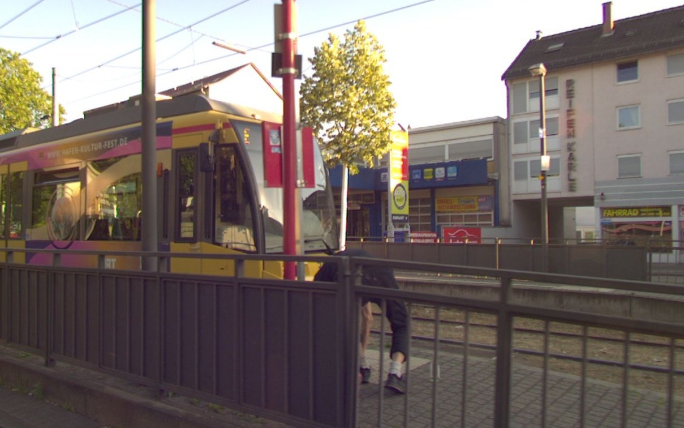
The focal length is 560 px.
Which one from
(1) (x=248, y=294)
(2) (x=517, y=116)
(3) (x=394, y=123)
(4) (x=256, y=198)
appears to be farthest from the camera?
(2) (x=517, y=116)

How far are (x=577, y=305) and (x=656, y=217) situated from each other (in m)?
28.1

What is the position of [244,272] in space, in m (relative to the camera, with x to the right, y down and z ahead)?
(-1.25, 0.72, 7.10)

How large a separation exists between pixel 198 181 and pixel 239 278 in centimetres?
138

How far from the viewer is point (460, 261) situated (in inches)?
96.0

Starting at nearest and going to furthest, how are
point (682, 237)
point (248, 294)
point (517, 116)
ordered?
point (248, 294)
point (682, 237)
point (517, 116)

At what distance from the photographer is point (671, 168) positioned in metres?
34.5

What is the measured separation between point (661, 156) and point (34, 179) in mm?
34294

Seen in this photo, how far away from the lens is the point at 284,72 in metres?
3.49

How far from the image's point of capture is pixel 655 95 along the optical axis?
34.9 m

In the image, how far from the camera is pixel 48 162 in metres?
9.23

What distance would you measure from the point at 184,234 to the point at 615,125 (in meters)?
33.9

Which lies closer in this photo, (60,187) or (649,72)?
(60,187)

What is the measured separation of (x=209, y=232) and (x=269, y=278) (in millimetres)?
1020

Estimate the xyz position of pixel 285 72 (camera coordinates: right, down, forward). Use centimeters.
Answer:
(-34, -82, 335)

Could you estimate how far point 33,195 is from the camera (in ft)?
31.5

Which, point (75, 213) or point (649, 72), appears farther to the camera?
point (649, 72)

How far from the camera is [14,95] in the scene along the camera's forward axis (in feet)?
141

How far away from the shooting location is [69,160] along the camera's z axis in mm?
8832

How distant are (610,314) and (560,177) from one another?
29.2 meters

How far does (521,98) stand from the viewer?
39.1 meters

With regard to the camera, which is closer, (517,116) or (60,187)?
(60,187)

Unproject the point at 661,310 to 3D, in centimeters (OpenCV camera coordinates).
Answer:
(494, 147, 973)
